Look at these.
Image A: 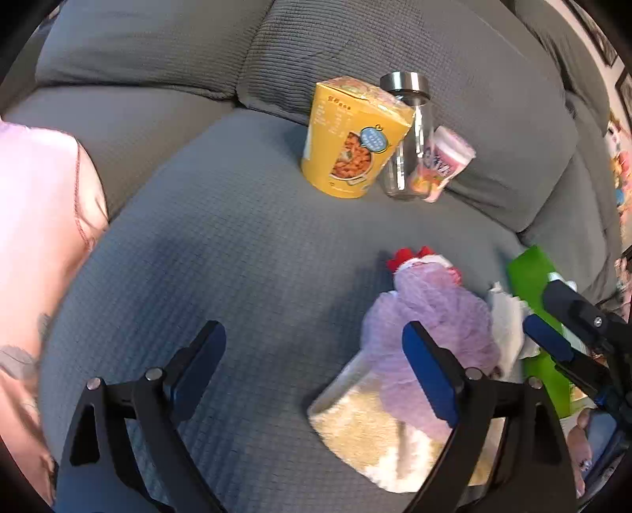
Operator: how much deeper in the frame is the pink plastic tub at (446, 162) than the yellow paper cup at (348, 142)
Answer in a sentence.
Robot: Relative to the camera, the pink plastic tub at (446, 162) is deeper than the yellow paper cup at (348, 142) by 6.9 cm.
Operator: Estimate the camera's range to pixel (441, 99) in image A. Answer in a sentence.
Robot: The estimated depth of pixel (441, 99) in image A from the camera is 25.8 cm.
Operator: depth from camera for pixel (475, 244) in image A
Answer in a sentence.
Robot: The range from the camera to pixel (475, 244) in image A is 31.7 cm.
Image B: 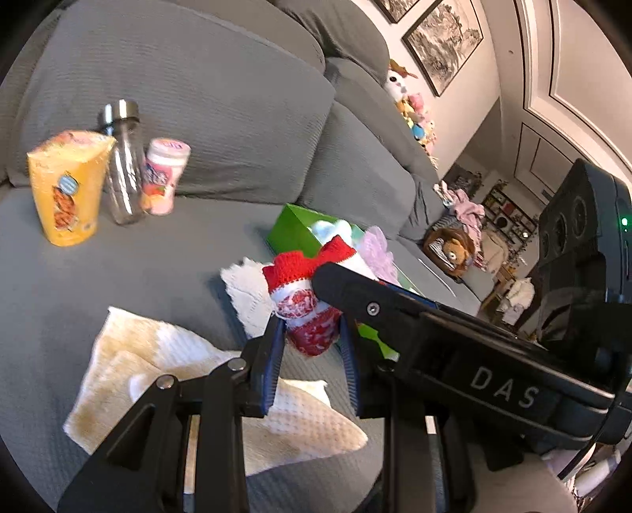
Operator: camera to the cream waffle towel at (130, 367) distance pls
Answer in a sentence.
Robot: The cream waffle towel at (130, 367) has a depth from the camera of 12.8 cm.
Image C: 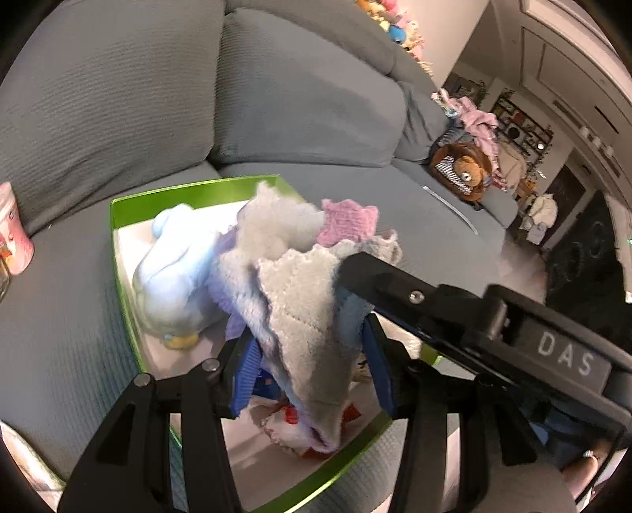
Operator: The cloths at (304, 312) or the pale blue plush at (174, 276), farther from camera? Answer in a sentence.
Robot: Looking at the cloths at (304, 312) and the pale blue plush at (174, 276), the one further back is the pale blue plush.
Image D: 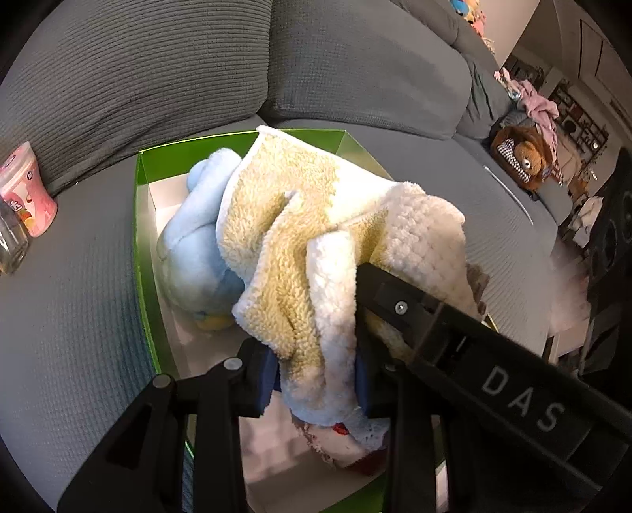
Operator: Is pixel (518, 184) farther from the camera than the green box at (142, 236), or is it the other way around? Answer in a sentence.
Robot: Of pixel (518, 184) and the green box at (142, 236), the camera is farther from pixel (518, 184).
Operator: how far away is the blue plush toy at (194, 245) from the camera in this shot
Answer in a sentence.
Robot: Relative to the camera, the blue plush toy at (194, 245) sits at a depth of 10.9 cm.
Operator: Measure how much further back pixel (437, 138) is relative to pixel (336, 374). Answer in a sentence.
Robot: With pixel (336, 374) set to zero depth, pixel (437, 138) sits at 47.4 cm.
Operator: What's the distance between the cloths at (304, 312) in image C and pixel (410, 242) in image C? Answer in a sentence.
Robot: Pixel (410, 242) in image C lies at a distance from the cloths at (304, 312) in image C of about 39.3 cm.
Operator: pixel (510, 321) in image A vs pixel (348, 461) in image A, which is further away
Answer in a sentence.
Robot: As for pixel (510, 321) in image A and pixel (348, 461) in image A, the farther away is pixel (510, 321) in image A.
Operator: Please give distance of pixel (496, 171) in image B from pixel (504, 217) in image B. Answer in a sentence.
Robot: distance from pixel (496, 171) in image B to pixel (504, 217) in image B is roughly 92.3 cm
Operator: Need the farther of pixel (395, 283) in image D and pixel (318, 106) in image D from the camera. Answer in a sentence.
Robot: Of pixel (395, 283) in image D and pixel (318, 106) in image D, the one farther from the camera is pixel (318, 106) in image D.
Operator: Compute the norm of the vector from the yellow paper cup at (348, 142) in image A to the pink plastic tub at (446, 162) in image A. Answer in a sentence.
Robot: The vector from the yellow paper cup at (348, 142) in image A to the pink plastic tub at (446, 162) in image A has a length of 16.2 cm.
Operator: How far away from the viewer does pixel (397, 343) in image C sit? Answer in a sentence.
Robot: Relative to the camera, pixel (397, 343) in image C sits at a depth of 9.0 cm.
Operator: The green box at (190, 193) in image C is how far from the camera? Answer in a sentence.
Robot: The estimated depth of the green box at (190, 193) in image C from the camera is 21.2 cm.
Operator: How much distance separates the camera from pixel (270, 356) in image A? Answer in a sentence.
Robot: Seen from the camera, pixel (270, 356) in image A lies at a depth of 14.3 cm.
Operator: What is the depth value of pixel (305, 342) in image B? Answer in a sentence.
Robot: The estimated depth of pixel (305, 342) in image B from the camera is 11.6 cm.
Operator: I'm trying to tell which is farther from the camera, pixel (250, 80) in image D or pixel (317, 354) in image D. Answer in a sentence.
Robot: Between pixel (250, 80) in image D and pixel (317, 354) in image D, the greater distance from the camera belongs to pixel (250, 80) in image D.
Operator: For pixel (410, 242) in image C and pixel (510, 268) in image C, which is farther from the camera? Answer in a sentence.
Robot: Of pixel (410, 242) in image C and pixel (510, 268) in image C, the more distant from the viewpoint is pixel (510, 268) in image C.
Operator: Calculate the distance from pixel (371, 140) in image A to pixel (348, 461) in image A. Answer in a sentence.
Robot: The distance from pixel (371, 140) in image A to pixel (348, 461) in image A is 24.4 cm.
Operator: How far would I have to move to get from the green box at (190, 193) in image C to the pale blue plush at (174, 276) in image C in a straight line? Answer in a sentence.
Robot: The green box at (190, 193) in image C and the pale blue plush at (174, 276) in image C are 11.0 cm apart.
